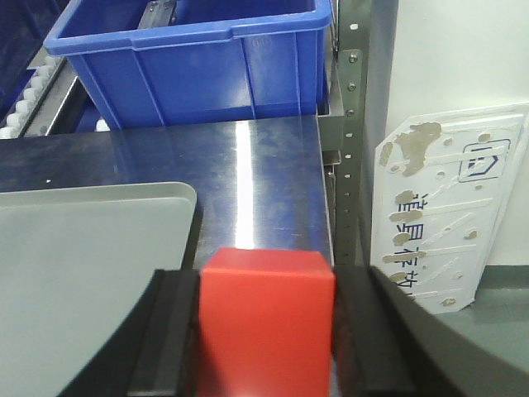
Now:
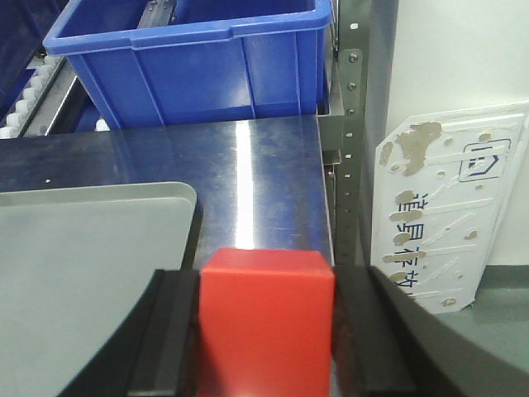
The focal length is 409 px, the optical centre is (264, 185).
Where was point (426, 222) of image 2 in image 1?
[425, 223]
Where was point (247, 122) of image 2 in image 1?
[247, 123]
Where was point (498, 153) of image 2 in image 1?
[497, 153]
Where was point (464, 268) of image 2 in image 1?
[464, 268]
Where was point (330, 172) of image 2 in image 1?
[330, 172]
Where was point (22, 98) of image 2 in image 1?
[23, 98]
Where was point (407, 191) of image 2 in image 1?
[406, 191]
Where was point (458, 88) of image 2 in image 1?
[458, 89]
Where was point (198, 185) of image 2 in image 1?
[198, 185]
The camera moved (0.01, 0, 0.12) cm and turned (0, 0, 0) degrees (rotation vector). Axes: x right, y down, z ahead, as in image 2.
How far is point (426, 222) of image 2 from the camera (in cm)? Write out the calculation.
In image 1: (425, 223)
Lens distortion: small
With the camera's turn undone = (425, 223) rotated by (0, 0, 0) degrees = (425, 223)
Disparity in x = 425 - 426 = -1 px, too small to triangulate
Estimated depth ≈ 97.6 cm
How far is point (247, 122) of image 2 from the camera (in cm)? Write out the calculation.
In image 1: (247, 123)
Lens distortion: small
With the camera's turn undone = (247, 123) rotated by (0, 0, 0) degrees = (247, 123)
Disparity in y = 123 - 122 = 1 px, too small to triangulate
Estimated depth ≈ 56.8 cm
